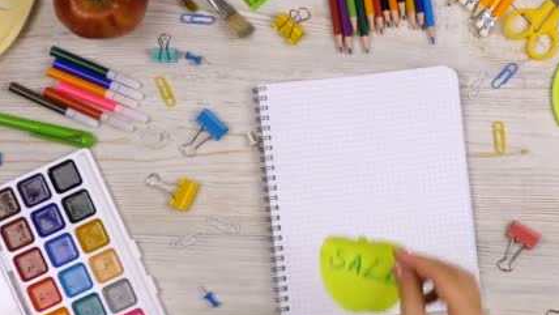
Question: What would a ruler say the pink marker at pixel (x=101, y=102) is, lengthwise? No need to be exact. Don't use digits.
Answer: eight centimetres

